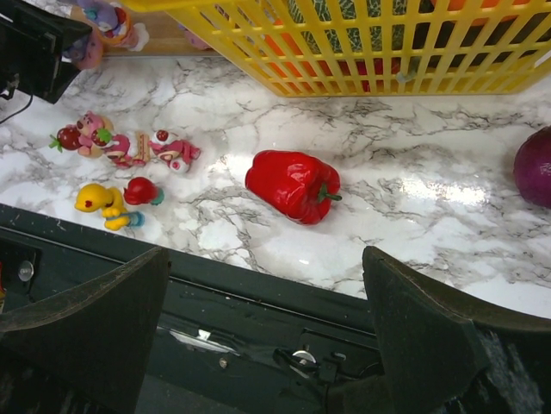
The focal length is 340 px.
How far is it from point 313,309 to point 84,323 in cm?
31.6

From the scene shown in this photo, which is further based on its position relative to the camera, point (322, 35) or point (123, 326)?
point (322, 35)

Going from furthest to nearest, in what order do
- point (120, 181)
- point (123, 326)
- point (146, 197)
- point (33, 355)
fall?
point (120, 181) → point (146, 197) → point (123, 326) → point (33, 355)

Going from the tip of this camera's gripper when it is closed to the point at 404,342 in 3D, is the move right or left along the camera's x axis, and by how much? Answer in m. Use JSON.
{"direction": "right", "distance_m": 0.043}

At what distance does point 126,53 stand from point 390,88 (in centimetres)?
37.2

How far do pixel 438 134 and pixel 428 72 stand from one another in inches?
3.21

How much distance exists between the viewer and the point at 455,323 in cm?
7.0

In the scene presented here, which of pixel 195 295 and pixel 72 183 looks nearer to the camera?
pixel 195 295

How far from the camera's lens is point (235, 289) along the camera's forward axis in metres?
0.41

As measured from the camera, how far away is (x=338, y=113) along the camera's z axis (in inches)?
15.04

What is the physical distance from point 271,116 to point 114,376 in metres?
0.35

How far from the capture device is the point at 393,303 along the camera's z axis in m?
0.11

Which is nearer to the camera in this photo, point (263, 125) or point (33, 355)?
point (33, 355)

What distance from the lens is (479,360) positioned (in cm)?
6.2

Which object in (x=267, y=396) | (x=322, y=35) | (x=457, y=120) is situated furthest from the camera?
(x=267, y=396)

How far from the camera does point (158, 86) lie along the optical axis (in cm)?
46.0

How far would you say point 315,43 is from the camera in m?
0.25

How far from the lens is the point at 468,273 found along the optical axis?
33.0 centimetres

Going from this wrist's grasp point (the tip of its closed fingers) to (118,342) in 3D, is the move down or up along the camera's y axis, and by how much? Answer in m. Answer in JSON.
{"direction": "down", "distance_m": 0.021}

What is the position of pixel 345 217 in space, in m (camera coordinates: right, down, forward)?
(0.074, 0.010, 0.370)

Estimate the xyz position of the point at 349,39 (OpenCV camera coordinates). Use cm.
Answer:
(5.1, -12.1, 24.1)

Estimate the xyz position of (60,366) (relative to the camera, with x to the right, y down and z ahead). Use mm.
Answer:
(-48, 35, 74)

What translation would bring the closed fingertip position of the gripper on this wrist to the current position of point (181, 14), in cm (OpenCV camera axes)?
(-5.7, -14.6, 6.9)

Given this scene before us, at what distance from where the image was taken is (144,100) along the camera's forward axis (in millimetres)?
465

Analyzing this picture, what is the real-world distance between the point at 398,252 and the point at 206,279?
228mm

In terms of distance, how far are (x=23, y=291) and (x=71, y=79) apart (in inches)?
12.50

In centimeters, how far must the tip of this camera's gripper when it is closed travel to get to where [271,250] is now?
24.6
